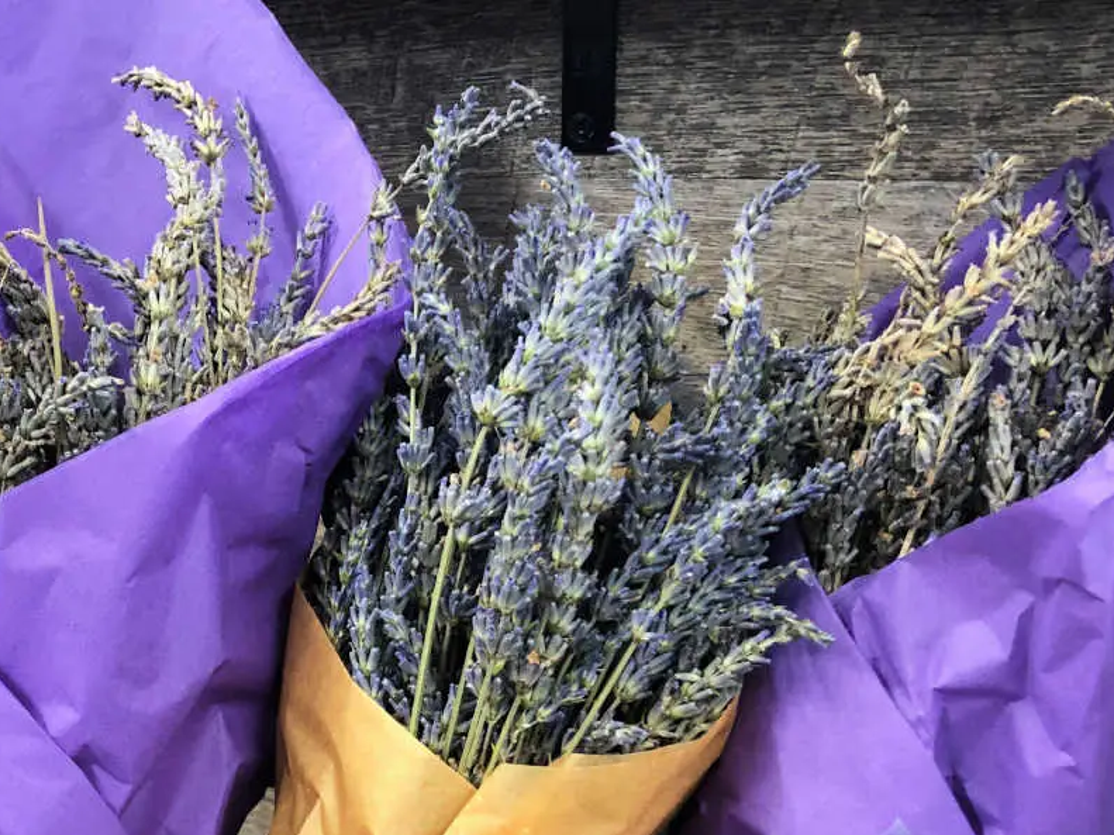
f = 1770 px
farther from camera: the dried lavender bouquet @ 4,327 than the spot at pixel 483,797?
yes
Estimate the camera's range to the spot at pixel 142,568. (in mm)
508 mm
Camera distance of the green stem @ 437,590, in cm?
49.7 cm
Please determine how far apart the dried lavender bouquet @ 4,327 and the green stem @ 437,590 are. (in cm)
17.9 cm
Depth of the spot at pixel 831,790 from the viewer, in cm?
50.7 cm
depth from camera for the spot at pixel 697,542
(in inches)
19.1 in
